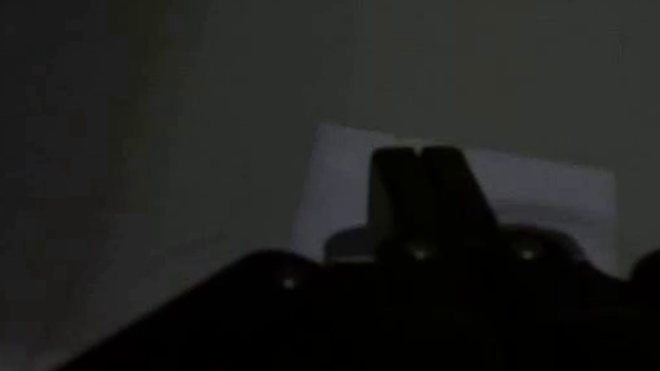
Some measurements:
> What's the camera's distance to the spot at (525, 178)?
264 mm.
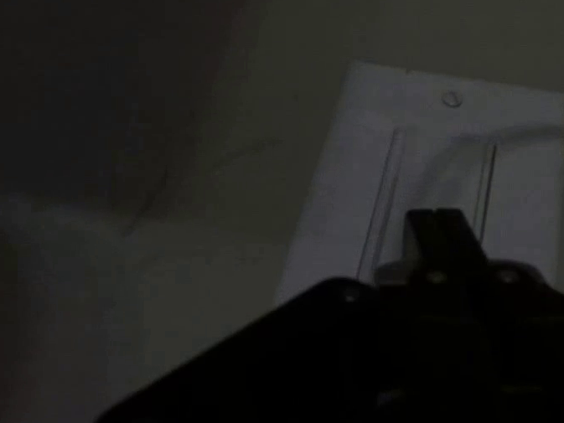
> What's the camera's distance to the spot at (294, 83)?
236 mm.
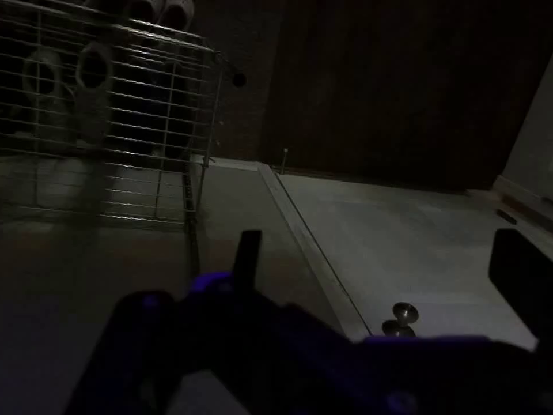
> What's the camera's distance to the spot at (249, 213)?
1259 mm.
